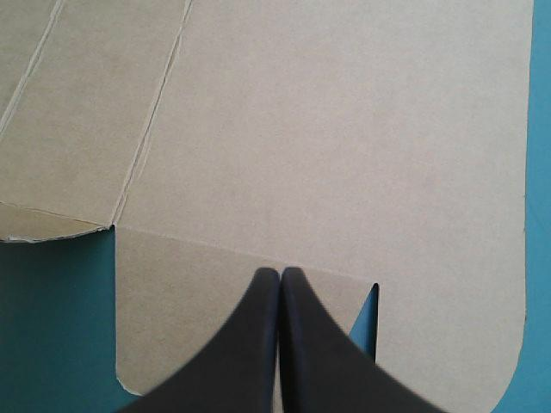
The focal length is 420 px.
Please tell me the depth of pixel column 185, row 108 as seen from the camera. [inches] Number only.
12.6
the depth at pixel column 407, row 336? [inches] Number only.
11.1
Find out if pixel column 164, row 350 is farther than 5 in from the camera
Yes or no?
yes
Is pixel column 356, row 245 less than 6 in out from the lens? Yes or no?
no
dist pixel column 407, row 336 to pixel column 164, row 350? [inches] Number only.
6.2
